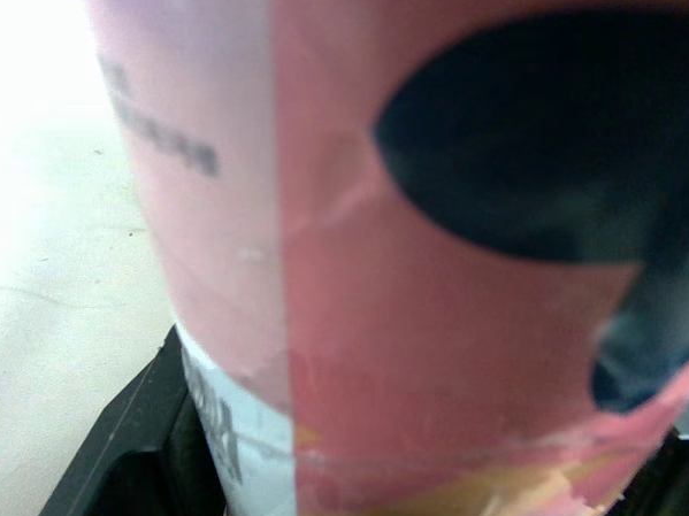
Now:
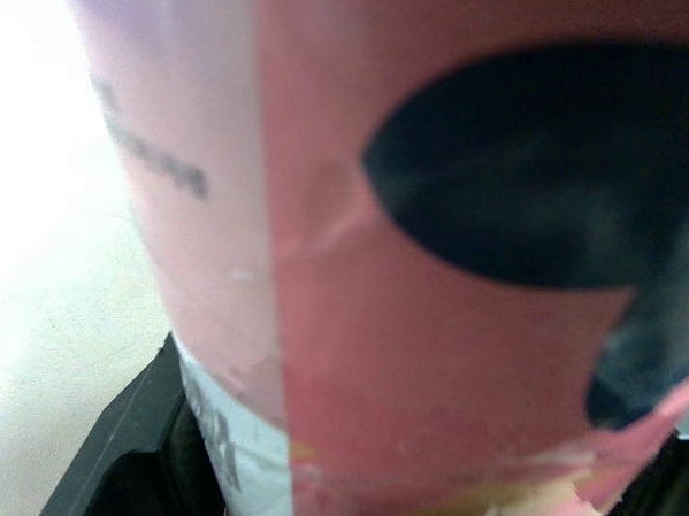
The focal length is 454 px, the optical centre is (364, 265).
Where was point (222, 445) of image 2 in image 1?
on the gripper
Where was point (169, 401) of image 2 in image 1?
on the gripper
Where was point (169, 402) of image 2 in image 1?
on the gripper
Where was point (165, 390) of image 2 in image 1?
on the gripper
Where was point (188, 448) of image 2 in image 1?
on the gripper
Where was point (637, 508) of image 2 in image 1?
on the gripper
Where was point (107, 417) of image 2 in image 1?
on the gripper
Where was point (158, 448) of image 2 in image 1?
on the gripper
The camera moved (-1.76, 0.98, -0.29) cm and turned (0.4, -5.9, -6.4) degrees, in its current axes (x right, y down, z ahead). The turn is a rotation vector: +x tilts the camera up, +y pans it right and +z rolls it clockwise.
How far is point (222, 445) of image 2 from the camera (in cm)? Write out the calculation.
In image 1: it moves with the camera, so can't triangulate
Depth: about 6.1 cm
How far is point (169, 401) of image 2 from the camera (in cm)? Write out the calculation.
In image 1: it moves with the camera, so can't triangulate
Depth: about 6.2 cm
